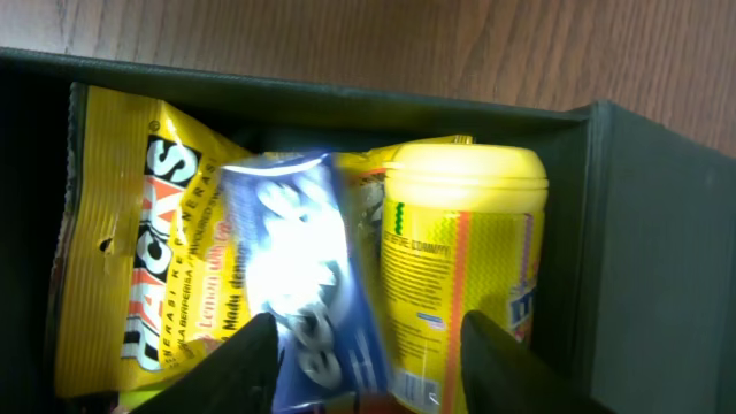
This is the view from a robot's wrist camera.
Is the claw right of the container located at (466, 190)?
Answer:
no
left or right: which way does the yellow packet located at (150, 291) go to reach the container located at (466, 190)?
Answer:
right
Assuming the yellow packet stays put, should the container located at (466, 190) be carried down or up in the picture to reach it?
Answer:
down
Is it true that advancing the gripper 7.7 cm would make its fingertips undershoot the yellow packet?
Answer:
no
